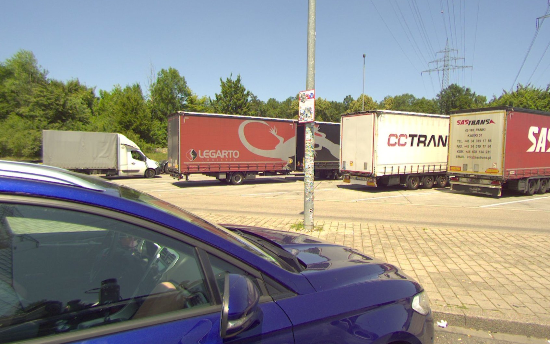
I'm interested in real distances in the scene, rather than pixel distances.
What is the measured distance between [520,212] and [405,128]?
763 centimetres

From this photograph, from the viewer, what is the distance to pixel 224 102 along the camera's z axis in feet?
143

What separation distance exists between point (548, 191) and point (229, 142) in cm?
1706

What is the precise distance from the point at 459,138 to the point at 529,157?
137 inches

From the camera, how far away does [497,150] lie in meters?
14.3

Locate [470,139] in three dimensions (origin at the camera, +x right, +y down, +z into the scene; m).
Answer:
(9.37, -1.49, 15.59)

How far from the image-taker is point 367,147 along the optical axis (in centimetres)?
1621

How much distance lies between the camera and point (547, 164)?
55.8 feet

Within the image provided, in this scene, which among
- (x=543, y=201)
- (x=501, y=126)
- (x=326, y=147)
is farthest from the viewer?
(x=326, y=147)

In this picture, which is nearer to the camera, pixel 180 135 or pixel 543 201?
pixel 543 201

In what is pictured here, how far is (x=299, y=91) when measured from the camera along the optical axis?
6650 millimetres

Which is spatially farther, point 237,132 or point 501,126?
point 237,132

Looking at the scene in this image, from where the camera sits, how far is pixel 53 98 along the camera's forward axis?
116ft

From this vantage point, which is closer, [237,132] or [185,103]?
[237,132]

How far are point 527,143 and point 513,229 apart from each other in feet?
39.2

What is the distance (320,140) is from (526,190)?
455 inches

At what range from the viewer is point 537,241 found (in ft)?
19.0

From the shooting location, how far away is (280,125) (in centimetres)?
2047

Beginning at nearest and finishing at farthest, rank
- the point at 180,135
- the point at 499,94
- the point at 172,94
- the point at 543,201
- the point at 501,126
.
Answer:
1. the point at 543,201
2. the point at 501,126
3. the point at 180,135
4. the point at 499,94
5. the point at 172,94

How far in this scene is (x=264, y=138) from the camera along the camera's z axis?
1992 cm

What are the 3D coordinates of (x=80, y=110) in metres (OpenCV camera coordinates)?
(-24.52, -7.43, 39.53)

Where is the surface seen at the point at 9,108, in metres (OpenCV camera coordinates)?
(-35.57, -8.23, 41.81)

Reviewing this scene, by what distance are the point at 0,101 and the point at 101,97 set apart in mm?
11391
